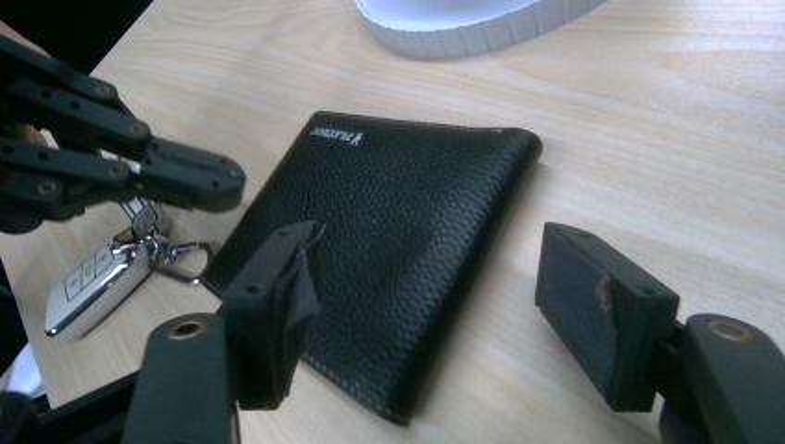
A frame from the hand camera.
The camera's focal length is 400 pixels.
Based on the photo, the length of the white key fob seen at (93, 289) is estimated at 6.9 cm.
